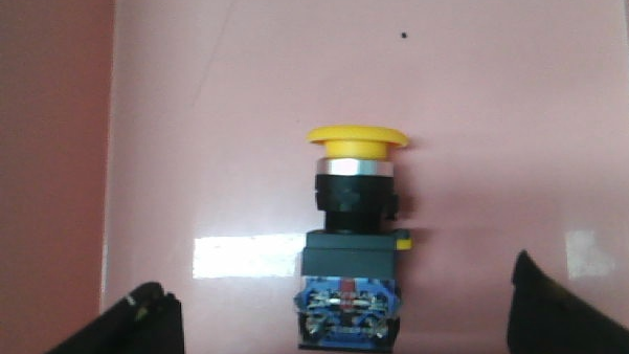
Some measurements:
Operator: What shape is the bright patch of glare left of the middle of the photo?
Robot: It is roughly rectangular.
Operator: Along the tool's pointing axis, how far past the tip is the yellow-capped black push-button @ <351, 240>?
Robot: Approx. 63 millimetres.
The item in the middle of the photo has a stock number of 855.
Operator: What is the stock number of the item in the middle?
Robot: Its stock number is 855.
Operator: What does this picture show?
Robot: It shows a yellow-capped push-button switch on a pinkish surface between two black gripper fingers.
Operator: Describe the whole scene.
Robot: A push-button switch with a yellow mushroom-shaped cap, a silver ring and a dark body lies on a shiny pink surface. The lower end of the switch is blue with metal screw terminals. Two black gripper fingers reach in from the bottom left and bottom right, and an orange-red area runs along the left side.
